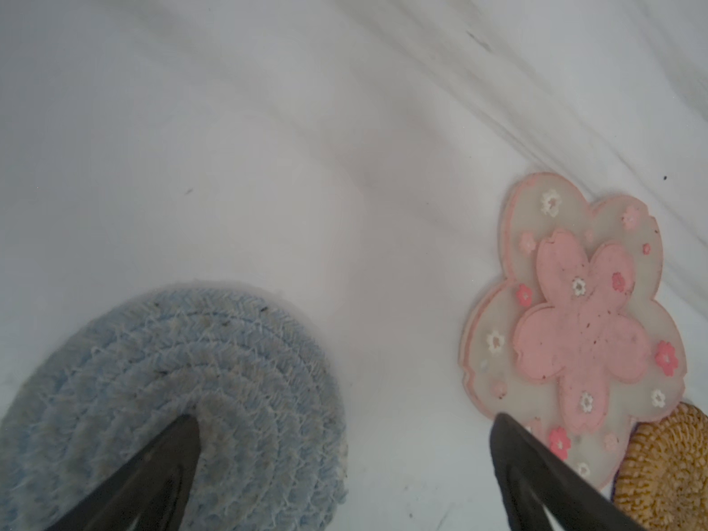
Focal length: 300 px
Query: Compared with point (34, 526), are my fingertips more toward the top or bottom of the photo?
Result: top
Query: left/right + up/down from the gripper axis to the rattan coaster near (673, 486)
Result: right: 0.192 m; down: 0.100 m
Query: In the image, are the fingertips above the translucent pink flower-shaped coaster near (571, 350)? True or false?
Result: false
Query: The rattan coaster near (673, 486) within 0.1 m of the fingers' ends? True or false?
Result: false
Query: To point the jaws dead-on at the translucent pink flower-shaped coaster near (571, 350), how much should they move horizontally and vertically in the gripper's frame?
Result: right: 0.121 m; down: 0.023 m
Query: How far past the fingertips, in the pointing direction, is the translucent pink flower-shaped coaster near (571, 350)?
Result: about 0.060 m
